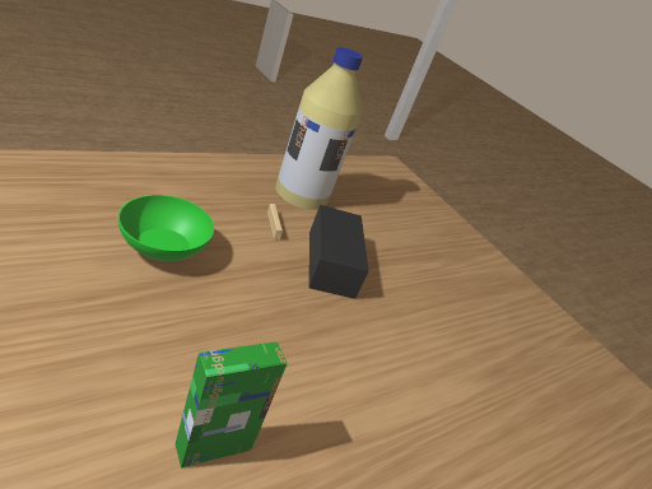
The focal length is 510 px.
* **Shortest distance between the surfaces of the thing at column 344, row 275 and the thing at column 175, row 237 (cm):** 10.2
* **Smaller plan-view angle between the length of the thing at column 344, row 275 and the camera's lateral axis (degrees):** 89
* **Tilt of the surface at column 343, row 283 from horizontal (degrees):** 90
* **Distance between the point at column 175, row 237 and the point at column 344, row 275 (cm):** 16.7
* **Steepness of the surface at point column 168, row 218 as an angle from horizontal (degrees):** 47
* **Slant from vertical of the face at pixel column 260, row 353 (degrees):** 90
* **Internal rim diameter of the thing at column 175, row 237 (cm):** 8.2
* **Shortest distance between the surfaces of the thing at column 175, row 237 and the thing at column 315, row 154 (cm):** 14.1
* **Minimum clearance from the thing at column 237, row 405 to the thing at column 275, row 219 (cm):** 23.3
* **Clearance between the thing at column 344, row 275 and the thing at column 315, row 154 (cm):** 4.9
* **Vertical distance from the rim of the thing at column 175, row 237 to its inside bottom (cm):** 2.7
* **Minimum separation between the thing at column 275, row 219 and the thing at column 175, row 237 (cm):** 7.9
